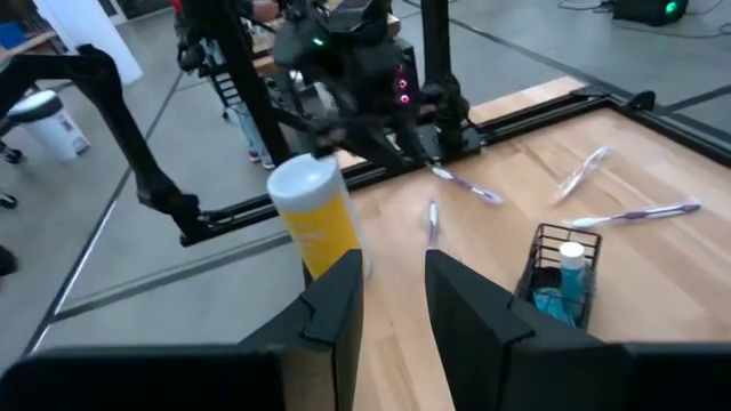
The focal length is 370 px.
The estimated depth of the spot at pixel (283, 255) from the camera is 1984 mm.
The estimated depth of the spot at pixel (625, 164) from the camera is 678 mm.
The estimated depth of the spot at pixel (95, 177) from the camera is 3359 mm.
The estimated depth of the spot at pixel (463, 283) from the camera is 82 mm.
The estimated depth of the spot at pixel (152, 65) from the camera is 5483 mm.
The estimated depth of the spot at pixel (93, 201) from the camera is 3010 mm.
